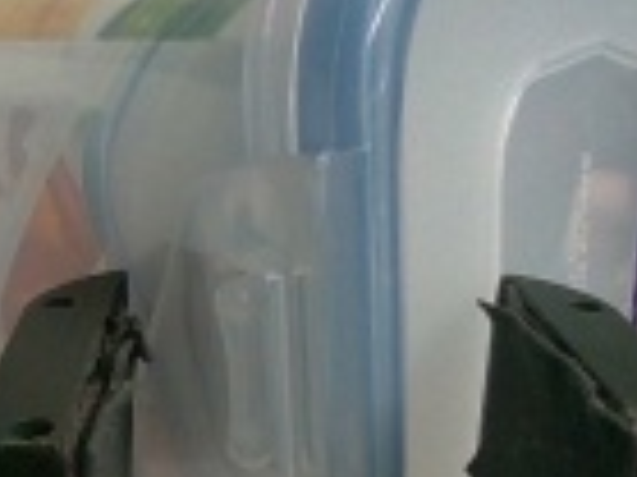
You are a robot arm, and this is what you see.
Is the surface at (75, 346) or the surface at (139, 135) the nearer one? Answer in JSON.
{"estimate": "surface at (75, 346)"}
The surface at (561, 470) to the surface at (75, 346), how far? [cm] Answer in JSON.
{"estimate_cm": 4.5}
Can you tell me whether the surface at (561, 470) or the surface at (524, 71) is closer to the camera? Answer in JSON.
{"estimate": "surface at (561, 470)"}
How far from the camera would you say the surface at (167, 29) is? [cm] Answer in JSON.
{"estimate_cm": 10.8}
